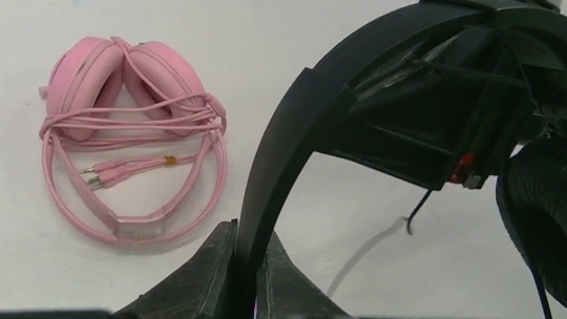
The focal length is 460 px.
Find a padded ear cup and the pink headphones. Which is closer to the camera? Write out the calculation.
Padded ear cup: pixel (565, 191), depth ≈ 15.7 cm
Pink headphones: pixel (101, 65), depth ≈ 42.7 cm
Comparison: 15.7 < 42.7
Answer: padded ear cup
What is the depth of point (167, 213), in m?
0.442
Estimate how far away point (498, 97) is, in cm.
21.6
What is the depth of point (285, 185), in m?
0.102
